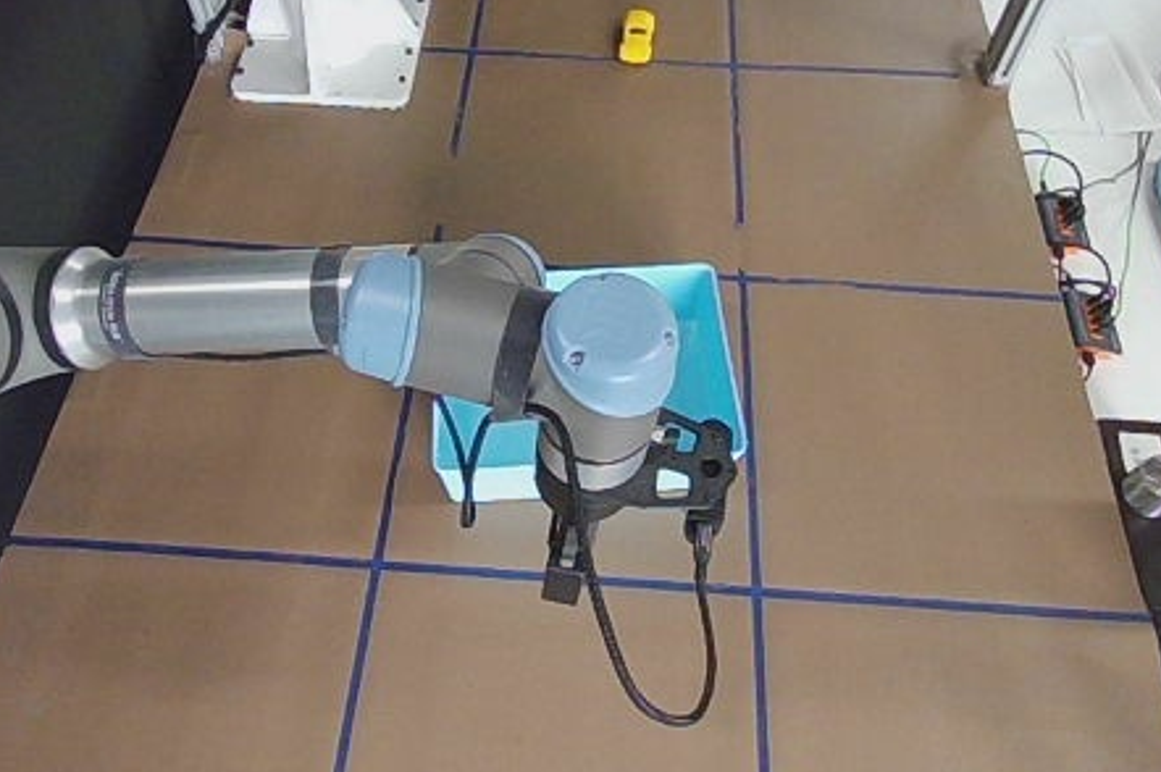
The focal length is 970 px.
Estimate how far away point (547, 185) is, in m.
1.322
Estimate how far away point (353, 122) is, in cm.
139.6
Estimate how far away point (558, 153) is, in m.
1.362
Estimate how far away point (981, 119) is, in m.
1.401
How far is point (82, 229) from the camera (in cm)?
133.9
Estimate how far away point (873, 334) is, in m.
1.189
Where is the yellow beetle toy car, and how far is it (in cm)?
(639, 24), 146.4 cm
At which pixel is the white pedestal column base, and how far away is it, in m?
(324, 19), 1.371 m
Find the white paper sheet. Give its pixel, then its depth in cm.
(1112, 95), 156.3 cm
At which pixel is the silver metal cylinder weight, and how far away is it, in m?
(1157, 487), 1.086 m
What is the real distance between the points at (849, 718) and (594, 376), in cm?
61.5
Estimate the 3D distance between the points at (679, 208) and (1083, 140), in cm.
70.5
